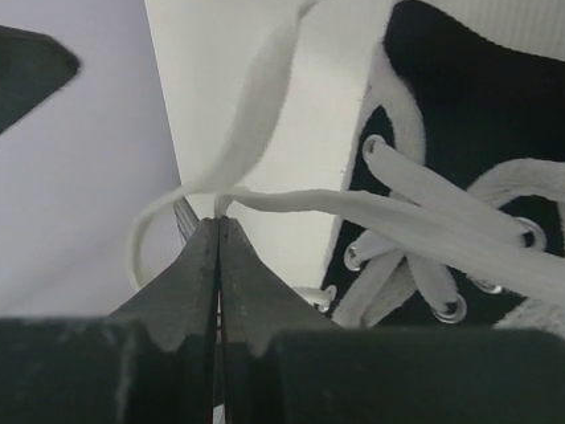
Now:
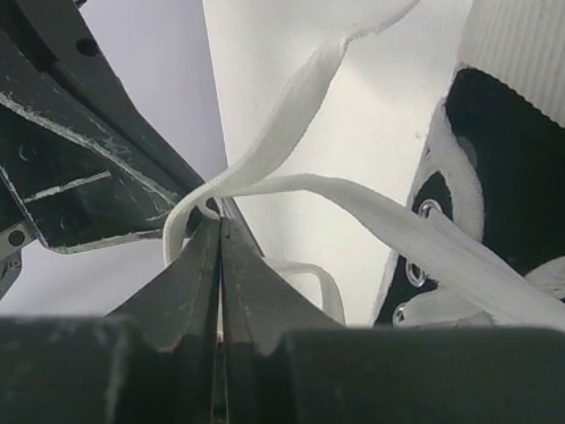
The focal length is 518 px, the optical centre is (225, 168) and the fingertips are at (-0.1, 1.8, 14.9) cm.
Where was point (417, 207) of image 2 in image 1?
[361, 144]
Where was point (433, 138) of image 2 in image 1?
[374, 75]
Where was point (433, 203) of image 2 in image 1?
[377, 137]
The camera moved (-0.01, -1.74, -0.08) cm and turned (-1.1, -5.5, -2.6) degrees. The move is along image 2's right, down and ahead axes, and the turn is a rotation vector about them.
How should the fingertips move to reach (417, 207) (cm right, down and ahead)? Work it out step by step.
Same point in image 1: (361, 144)
Lens distortion: small
With the camera's turn undone = (361, 144) rotated by (1.1, 5.5, 2.6) degrees = (417, 141)
Disparity in y = 141 - 207 = -66 px
Pixels from centre = 141 - 168 = -27 px
Depth = (focal length * move down - pixels from centre * move ahead) / disparity = (518 * (-1.74) - (-27) * (-0.08)) / (-66) = (-901.32 - 2.16) / (-66) = -903.48 / (-66) = 13.7 cm
Right of the camera = (x - centre x) * depth / focal length = (417 - 225) * 13.7 / 518 = 5.1 cm
Down from the camera = (y - centre y) * depth / focal length = (207 - 168) * 13.7 / 518 = 1.0 cm
Offset = (right, down, depth) - fingertips = (5.1, 1.0, 13.7) - (-0.1, 1.8, 14.9) = (5.2, -0.8, -1.2) cm
Would closing now pinch that exact spot? no
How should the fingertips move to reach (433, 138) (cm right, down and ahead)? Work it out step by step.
Same point in image 1: (374, 75)
Lens distortion: small
With the camera's turn undone = (374, 75) rotated by (1.1, 5.5, 2.6) degrees = (435, 70)
Disparity in y = 70 - 138 = -68 px
Pixels from centre = 70 - 168 = -98 px
Depth = (focal length * move down - pixels from centre * move ahead) / disparity = (518 * (-1.74) - (-98) * (-0.08)) / (-68) = (-901.32 - 7.84) / (-68) = -909.16 / (-68) = 13.4 cm
Right of the camera = (x - centre x) * depth / focal length = (433 - 225) * 13.4 / 518 = 5.4 cm
Down from the camera = (y - centre y) * depth / focal length = (138 - 168) * 13.4 / 518 = -0.8 cm
Offset = (right, down, depth) - fingertips = (5.4, -0.8, 13.4) - (-0.1, 1.8, 14.9) = (5.5, -2.6, -1.5) cm
Would closing now pinch that exact spot? no
